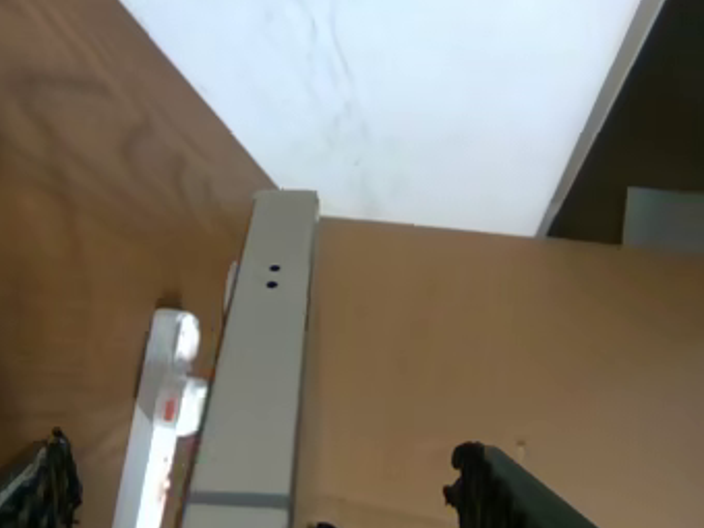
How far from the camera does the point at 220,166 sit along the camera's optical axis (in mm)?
727

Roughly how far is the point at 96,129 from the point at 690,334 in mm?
796

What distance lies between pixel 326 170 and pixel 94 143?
398 mm

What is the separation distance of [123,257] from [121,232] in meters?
0.022

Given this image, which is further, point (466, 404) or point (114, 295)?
point (466, 404)

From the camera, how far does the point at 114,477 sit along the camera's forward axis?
0.572 meters

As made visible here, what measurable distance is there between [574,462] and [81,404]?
2.186 ft

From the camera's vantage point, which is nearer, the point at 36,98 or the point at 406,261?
the point at 36,98

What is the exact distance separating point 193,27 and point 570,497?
75.2 centimetres

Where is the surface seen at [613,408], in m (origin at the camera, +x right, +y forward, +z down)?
(0.341, 0.926, 0.190)

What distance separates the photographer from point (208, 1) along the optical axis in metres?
0.468

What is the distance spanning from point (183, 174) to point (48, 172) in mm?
211

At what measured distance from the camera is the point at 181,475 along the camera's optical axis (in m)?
0.719

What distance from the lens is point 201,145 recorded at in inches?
26.30

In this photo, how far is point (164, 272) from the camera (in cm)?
61.9

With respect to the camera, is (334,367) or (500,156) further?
(334,367)

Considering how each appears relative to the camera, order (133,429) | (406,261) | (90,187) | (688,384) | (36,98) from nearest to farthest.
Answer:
(36,98), (90,187), (133,429), (688,384), (406,261)

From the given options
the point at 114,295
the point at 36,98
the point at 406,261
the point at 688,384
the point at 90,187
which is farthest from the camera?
the point at 406,261

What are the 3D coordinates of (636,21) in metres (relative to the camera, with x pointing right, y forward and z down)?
(0.183, 0.449, -0.158)

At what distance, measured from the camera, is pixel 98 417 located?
0.535 m

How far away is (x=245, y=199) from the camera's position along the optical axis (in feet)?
2.685

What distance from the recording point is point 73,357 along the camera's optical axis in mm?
485

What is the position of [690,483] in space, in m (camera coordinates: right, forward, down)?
(0.421, 0.892, 0.274)
